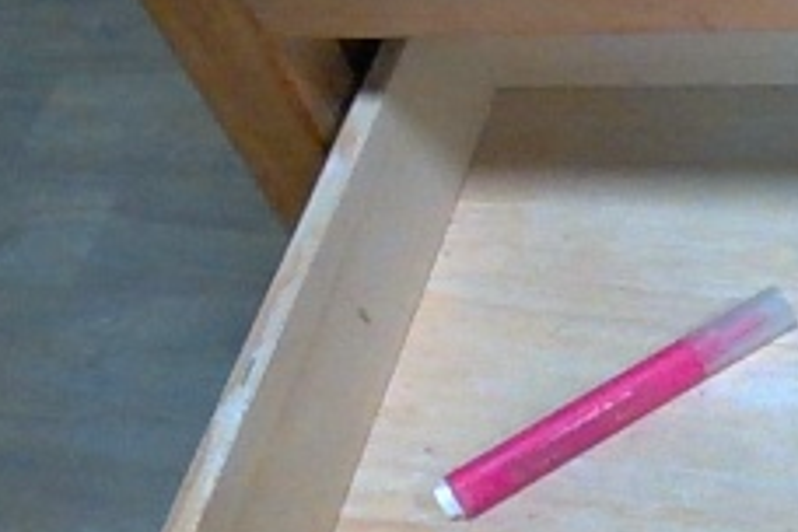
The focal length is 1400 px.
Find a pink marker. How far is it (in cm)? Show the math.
Location: (750, 323)
Edges: (443, 506), (786, 302)
Span in the image = sqrt((786 - 443)^2 + (506 - 302)^2) = 399 px
Actual span ≈ 12.7 cm
Distance = focal length * actual span / span in the image = 1400 * 12.7 / 399 = 44.6 cm
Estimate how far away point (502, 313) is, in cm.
48.5
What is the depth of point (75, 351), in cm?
98.4
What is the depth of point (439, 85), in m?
0.493
